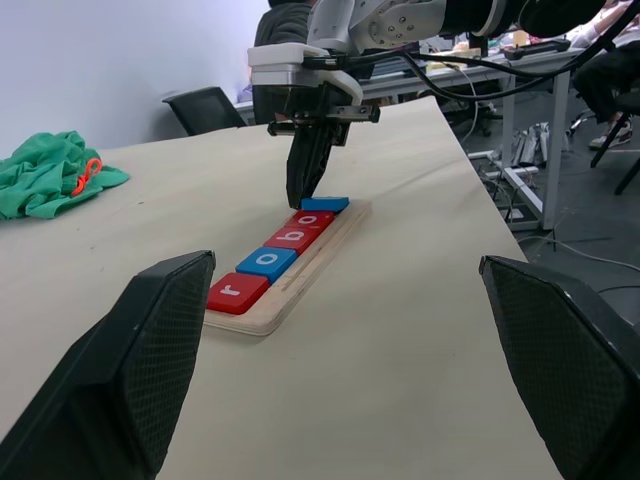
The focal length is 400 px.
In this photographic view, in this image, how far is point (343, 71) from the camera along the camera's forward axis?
300mm

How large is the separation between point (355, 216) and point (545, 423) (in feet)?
0.758

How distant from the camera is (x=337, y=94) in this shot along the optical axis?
30.2cm

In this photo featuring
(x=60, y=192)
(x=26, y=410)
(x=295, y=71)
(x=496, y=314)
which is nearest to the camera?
(x=26, y=410)

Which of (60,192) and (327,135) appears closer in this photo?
(327,135)

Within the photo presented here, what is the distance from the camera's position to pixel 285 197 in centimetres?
36.2

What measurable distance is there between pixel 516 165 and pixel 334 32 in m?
1.916

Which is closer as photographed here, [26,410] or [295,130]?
[26,410]

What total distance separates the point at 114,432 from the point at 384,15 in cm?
32.9

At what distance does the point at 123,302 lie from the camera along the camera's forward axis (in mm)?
68

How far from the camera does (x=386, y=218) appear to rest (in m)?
0.296

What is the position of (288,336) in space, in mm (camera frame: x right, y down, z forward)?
(-15, 46, 193)

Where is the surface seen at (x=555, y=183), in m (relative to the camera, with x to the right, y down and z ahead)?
(0.860, -0.215, 1.427)

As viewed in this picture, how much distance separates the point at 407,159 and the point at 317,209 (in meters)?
0.152

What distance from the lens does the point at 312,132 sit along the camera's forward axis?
0.315m

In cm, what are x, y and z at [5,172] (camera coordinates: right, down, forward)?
(-42.7, -9.5, 52.7)

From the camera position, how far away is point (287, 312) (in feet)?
0.678

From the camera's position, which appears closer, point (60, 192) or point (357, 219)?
point (357, 219)

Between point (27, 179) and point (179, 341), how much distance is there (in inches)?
22.10

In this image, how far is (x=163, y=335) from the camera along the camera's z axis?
0.068 meters

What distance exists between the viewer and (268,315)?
0.201m

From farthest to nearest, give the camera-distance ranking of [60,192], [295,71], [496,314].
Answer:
1. [60,192]
2. [295,71]
3. [496,314]
